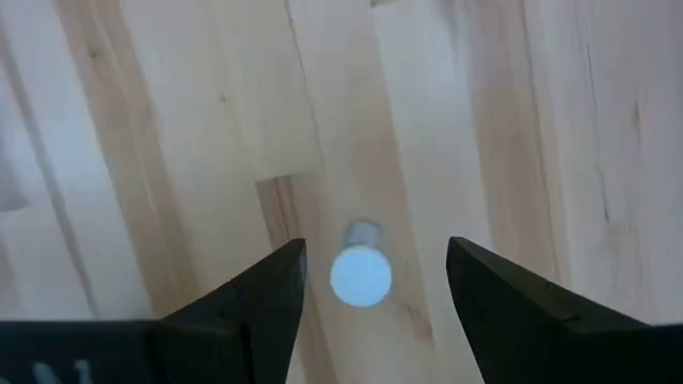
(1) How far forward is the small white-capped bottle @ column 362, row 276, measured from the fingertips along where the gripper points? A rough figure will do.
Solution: 3 cm
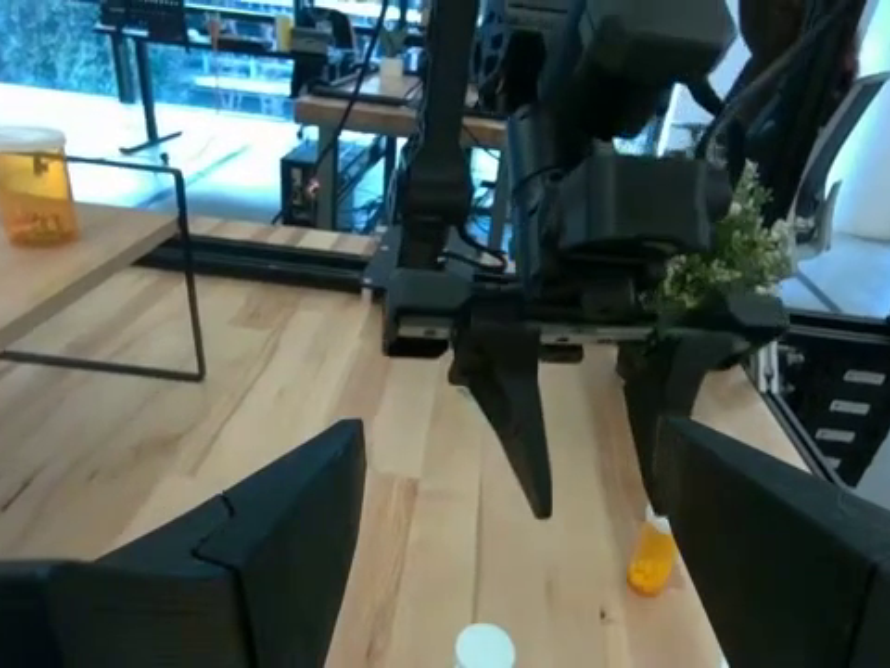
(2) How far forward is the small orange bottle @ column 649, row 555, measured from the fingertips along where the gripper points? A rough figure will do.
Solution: 20 cm
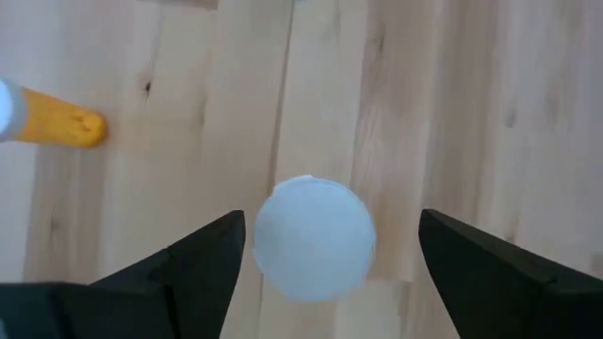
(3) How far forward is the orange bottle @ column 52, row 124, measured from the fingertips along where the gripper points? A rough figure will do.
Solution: 4 cm
